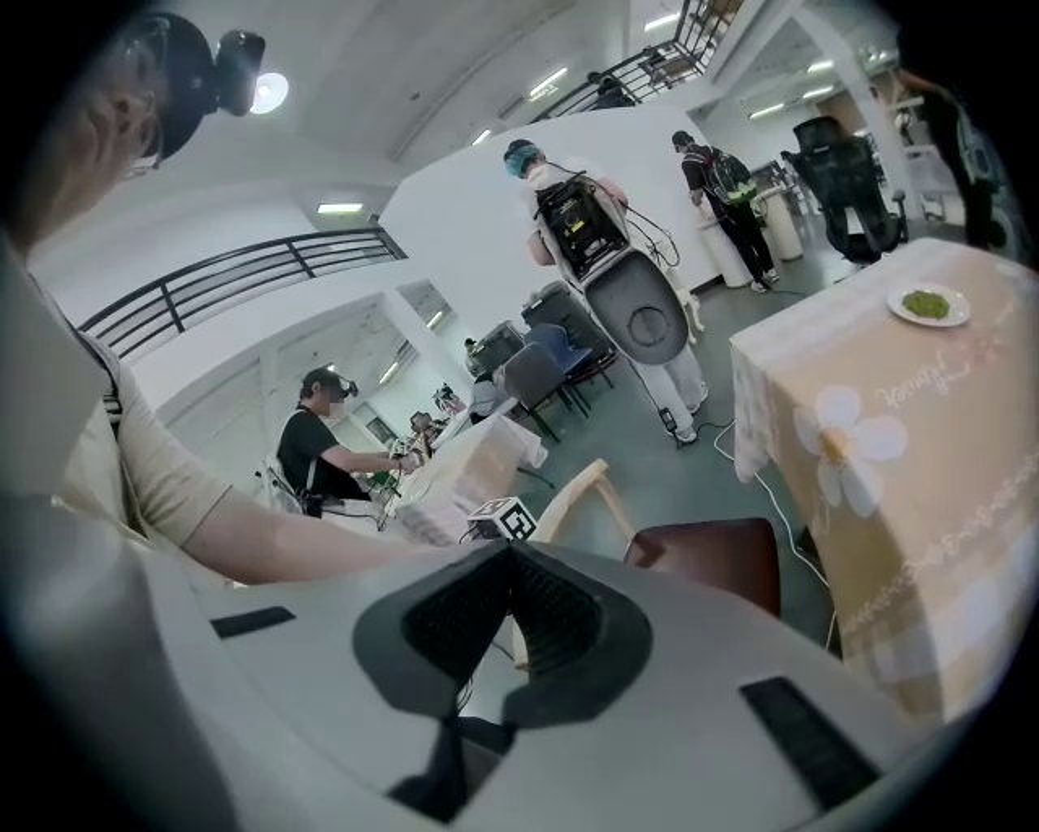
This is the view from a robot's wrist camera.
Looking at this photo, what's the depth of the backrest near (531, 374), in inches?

66.1 in

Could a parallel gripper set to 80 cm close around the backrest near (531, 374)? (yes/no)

yes

